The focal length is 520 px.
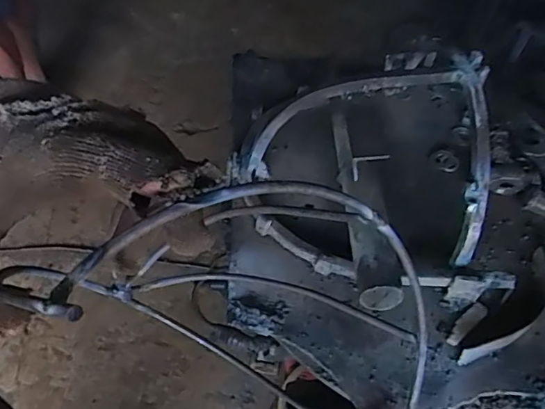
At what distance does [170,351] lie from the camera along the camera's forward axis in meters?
1.255

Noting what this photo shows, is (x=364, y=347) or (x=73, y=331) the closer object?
(x=364, y=347)

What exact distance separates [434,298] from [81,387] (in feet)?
3.370

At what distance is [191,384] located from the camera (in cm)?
120.7

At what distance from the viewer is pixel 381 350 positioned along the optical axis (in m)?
0.378

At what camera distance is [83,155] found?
0.198 meters

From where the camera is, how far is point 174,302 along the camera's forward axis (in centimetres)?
132.1

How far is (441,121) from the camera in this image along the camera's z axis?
56.5 centimetres

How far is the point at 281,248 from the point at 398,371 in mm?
131

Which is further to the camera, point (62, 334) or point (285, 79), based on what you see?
point (62, 334)

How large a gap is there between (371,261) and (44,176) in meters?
0.247

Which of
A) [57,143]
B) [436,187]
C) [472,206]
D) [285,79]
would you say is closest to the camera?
[57,143]

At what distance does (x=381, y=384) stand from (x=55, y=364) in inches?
42.38

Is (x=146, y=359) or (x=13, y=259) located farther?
(x=13, y=259)

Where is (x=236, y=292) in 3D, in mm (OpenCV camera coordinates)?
(-28, 68, 402)

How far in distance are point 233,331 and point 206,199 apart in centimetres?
75.9

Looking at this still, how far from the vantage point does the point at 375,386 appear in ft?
1.181

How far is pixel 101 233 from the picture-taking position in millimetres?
1435

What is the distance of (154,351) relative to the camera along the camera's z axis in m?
1.255

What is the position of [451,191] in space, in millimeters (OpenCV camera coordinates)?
(172, -12, 499)

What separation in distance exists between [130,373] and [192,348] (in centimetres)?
15.4

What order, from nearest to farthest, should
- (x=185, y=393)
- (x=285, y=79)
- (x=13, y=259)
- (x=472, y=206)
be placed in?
(x=472, y=206) → (x=285, y=79) → (x=185, y=393) → (x=13, y=259)

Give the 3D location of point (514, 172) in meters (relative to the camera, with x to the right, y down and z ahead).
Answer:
(0.223, -0.029, 0.479)
